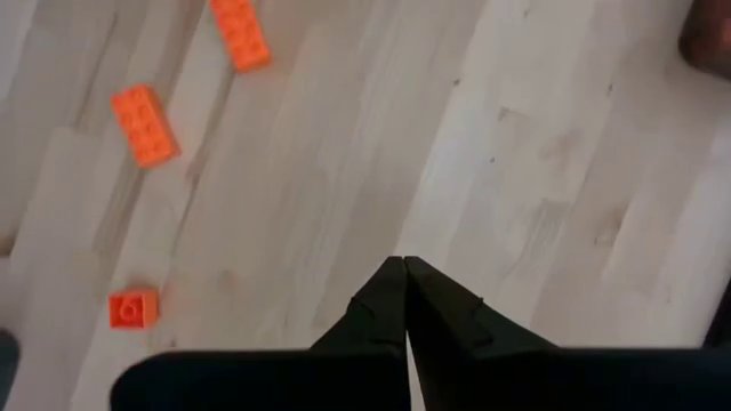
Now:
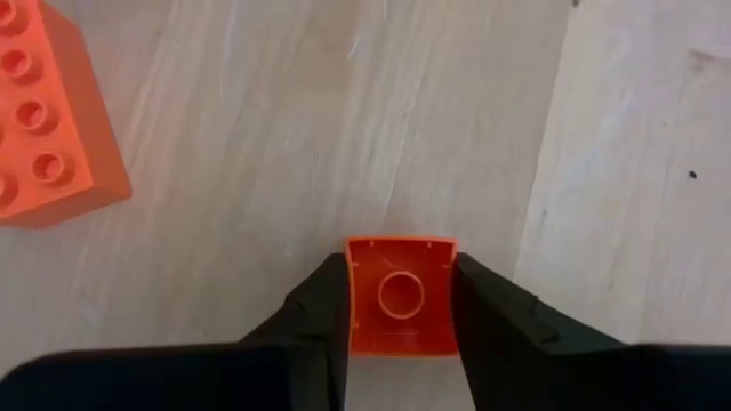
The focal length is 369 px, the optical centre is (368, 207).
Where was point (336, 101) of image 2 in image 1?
[353, 121]
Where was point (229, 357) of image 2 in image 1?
on the gripper
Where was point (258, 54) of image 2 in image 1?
[324, 99]
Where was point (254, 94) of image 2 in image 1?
[321, 116]
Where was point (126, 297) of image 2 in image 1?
[273, 188]
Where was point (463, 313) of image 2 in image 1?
on the gripper
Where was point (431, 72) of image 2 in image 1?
[392, 111]
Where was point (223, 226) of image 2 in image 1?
[308, 166]
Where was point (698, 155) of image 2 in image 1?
[497, 154]
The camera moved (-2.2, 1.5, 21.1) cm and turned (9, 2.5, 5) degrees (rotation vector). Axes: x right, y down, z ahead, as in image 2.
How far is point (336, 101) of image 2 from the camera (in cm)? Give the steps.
Same point in image 1: (353, 121)
Lens distortion: small
With the camera's turn undone = (353, 121) rotated by (-9, -2.5, -5) degrees = (333, 182)
Shift in y = 182 - 101 = 81 px
Pixels from centre = 182 - 207 = -25 px
Depth = (focal length · move down - pixels from centre · move ahead) / shift = (369 · 1.5 - (-25) · 21.1) / 81 = (553.5 - (-527.5)) / 81 = 1081 / 81 = 13.3 cm
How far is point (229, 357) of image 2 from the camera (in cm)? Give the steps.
Same point in image 1: it moves with the camera, so can't triangulate
Depth by eye ≈ 3.4 cm
